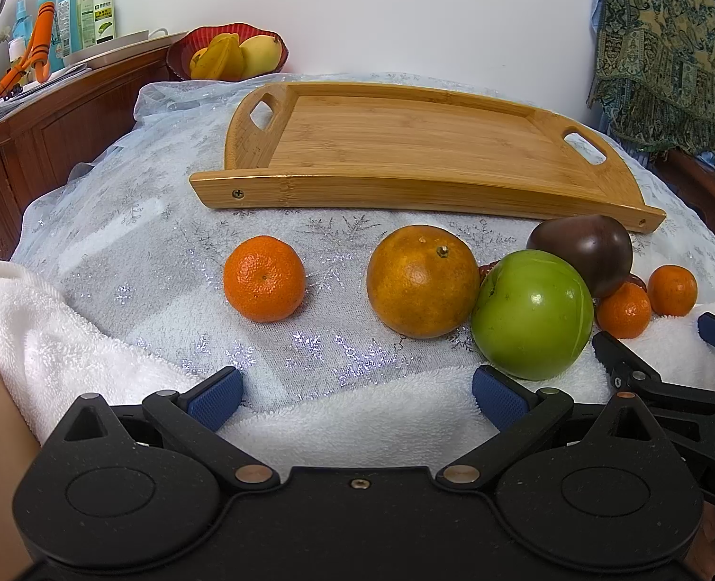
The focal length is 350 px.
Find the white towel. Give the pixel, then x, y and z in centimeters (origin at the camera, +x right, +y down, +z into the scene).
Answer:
(68, 329), at (-15.2, 2.1, 13.9)

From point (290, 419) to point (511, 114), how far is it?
46.0 cm

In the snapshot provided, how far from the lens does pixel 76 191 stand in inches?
10.61

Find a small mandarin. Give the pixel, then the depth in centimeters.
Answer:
(263, 277), 15.7 centimeters

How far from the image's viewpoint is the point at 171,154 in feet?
0.982

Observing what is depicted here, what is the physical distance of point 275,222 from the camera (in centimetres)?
22.0

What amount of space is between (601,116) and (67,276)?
3.303ft

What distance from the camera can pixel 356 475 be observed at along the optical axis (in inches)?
2.44

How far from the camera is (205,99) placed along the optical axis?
1.329ft

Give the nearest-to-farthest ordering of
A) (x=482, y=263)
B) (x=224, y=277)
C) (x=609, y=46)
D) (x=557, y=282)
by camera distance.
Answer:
1. (x=557, y=282)
2. (x=224, y=277)
3. (x=482, y=263)
4. (x=609, y=46)

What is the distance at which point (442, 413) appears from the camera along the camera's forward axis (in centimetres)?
13.8

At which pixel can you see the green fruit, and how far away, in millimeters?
(532,315), 129 millimeters

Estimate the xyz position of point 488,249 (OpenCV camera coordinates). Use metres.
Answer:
(0.083, -0.026, 0.214)

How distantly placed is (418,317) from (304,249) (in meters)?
0.086

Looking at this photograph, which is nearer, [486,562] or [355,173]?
[486,562]

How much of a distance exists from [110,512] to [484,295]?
0.152 m

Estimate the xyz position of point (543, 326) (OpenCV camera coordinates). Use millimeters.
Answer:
(75, 15, 128)

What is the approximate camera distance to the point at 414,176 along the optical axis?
210 millimetres

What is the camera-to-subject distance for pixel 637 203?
23.5 centimetres

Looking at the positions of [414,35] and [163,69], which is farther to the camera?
[414,35]

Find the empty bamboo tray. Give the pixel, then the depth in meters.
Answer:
(409, 144), 0.292 meters
